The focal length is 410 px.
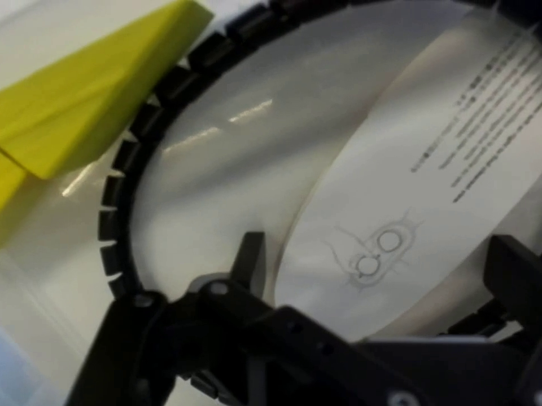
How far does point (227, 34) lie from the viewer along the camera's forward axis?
116mm

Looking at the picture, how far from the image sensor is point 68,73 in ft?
0.34

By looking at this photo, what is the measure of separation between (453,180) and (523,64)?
0.133 feet

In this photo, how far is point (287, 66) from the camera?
12.9 centimetres

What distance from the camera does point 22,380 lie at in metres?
0.16

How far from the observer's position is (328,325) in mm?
165

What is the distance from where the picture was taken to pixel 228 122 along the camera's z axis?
5.42 inches

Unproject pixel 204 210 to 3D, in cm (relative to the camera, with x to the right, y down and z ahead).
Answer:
(-2.4, 0.3, 15.1)

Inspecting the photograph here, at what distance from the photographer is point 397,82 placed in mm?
127

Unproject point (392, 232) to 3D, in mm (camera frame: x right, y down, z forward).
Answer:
(44, 11, 147)

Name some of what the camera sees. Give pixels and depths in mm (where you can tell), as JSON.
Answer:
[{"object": "white oval shaped paper", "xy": [362, 226], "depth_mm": 147}, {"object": "black ring", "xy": [122, 214]}]

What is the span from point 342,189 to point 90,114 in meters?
0.08

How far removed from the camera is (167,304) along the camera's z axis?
109mm

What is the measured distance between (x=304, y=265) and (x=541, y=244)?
87mm

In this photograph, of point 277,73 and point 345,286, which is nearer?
point 277,73

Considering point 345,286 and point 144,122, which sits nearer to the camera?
point 144,122

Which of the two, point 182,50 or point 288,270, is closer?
point 182,50

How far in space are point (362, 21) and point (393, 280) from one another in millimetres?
91
